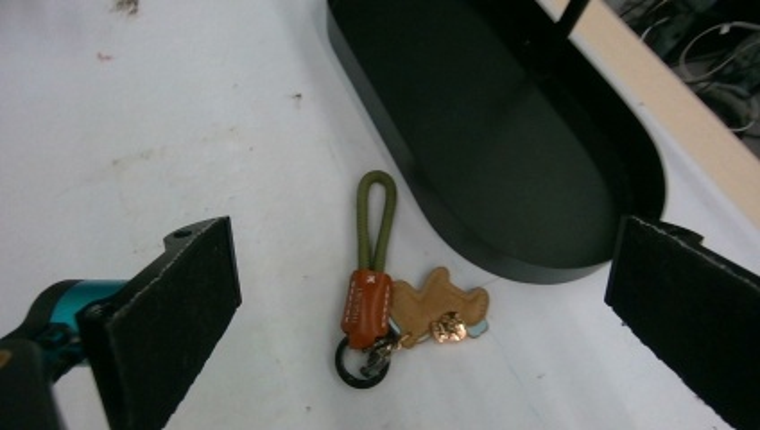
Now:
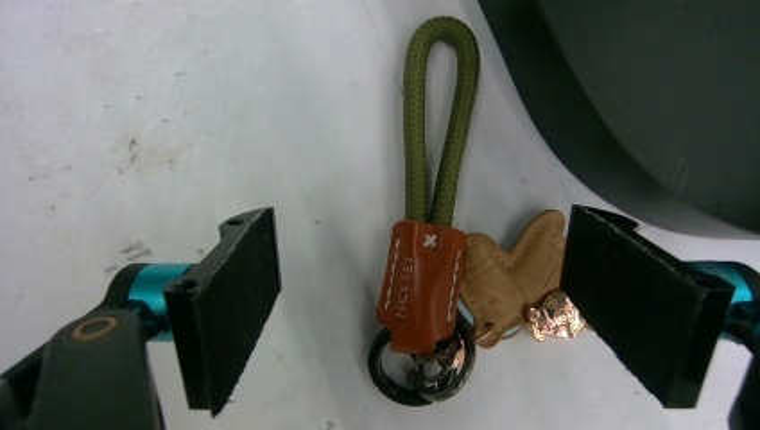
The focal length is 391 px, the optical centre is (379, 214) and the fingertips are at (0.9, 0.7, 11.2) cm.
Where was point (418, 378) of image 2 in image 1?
[367, 370]
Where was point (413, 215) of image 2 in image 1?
[361, 268]
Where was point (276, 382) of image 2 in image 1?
[273, 379]
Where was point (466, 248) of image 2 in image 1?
[393, 287]
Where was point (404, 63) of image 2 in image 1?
[356, 192]
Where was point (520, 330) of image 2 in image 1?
[429, 338]
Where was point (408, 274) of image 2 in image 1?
[358, 298]
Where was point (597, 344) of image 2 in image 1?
[480, 350]
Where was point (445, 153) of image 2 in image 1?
[379, 235]
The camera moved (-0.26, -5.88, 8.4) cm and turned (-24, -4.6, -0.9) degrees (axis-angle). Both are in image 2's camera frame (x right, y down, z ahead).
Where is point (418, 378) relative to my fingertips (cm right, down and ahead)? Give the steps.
Same point in image 1: (367, 370)
Lens distortion: small
With the camera's turn undone = (367, 370) rotated by (24, 4.6, 0.9) degrees = (398, 199)
Disparity in y = 199 − 378 = -179 px
Pixels from centre = 199 − 214 = -15 px
Depth = (focal length × move down − pixels from centre × move ahead) / disparity = (391 × (-5.88) − (-15) × 8.4) / (-179) = (-2299.08 − (-126)) / (-179) = -2173.08 / (-179) = 12.1 cm
Right of the camera = (x − centre x) × depth / focal length = (418 − 379) × 12.1 / 391 = 1.2 cm
Down from the camera = (y − centre y) × depth / focal length = (378 − 214) × 12.1 / 391 = 5.1 cm
From the fingertips = (right, down, depth) − fingertips = (1.2, 5.1, 12.1) − (0.9, 0.7, 11.2) = (0.3, 4.4, 0.9) cm
Between the fingers? no
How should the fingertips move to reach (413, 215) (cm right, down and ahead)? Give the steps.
Same point in image 1: (361, 268)
Lens distortion: small
With the camera's turn undone = (361, 268) rotated by (24, 4.6, 0.9) degrees = (393, 101)
Disparity in y = 101 − 215 = -114 px
Pixels from centre = 101 − 214 = -113 px
Depth = (focal length × move down − pixels from centre × move ahead) / disparity = (391 × (-5.88) − (-113) × 8.4) / (-114) = (-2299.08 − (-949.2)) / (-114) = -1349.88 / (-114) = 11.8 cm
Right of the camera = (x − centre x) × depth / focal length = (413 − 379) × 11.8 / 391 = 1.0 cm
Down from the camera = (y − centre y) × depth / focal length = (215 − 214) × 11.8 / 391 = 0.0 cm
From the fingertips = (right, down, depth) − fingertips = (1.0, 0.0, 11.8) − (0.9, 0.7, 11.2) = (0.1, -0.7, 0.6) cm
Between the fingers? maybe
